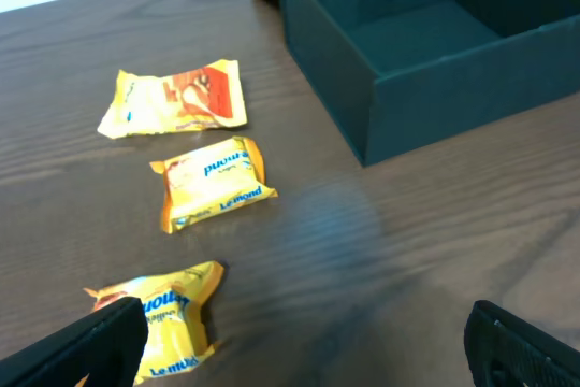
Input: If this photo were printed on thin paper and viewed from the front, which side would the box at (423, 68) be on, right or left?
Output: right
Input: In photo terms, if a rope tied to the box at (423, 68) is pulled rightwards, does the box at (423, 68) move toward the centre or away from the centre?
Output: away from the centre
Input: The yellow packet at (189, 101) never gets reached by a sideways scan starting at the image centre if the scan goes which way, left or right?
Output: right
